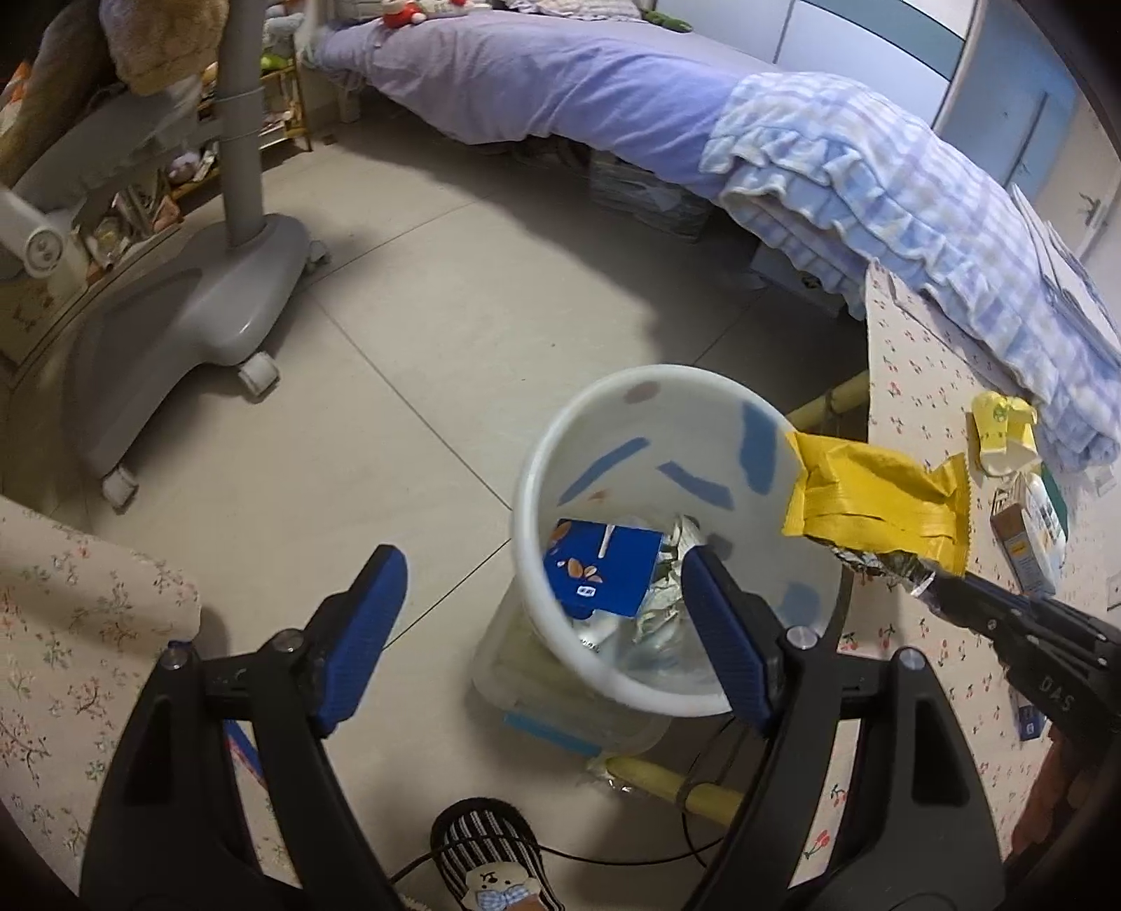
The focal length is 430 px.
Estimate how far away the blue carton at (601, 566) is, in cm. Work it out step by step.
Physical span ≈ 6.5 cm
Edge pixels: (596, 612), (607, 524)
Apparent span = sqrt((607 - 596)^2 + (612 - 524)^2) = 89 px
Distance = focal length * physical span / apparent span = 430 * 6.5 / 89 = 31.4 cm
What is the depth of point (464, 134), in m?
0.778
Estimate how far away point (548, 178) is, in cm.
91.2
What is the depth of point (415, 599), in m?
0.449
